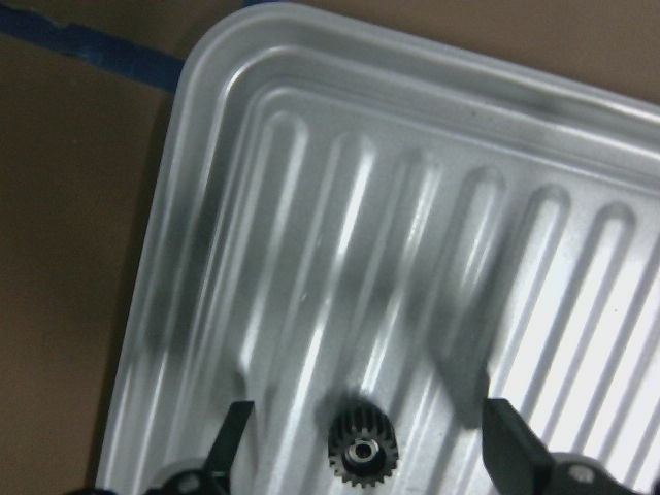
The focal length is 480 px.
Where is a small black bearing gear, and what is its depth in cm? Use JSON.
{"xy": [363, 453], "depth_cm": 14.9}
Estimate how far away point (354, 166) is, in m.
0.144
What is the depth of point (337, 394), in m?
0.156
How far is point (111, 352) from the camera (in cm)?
15.9
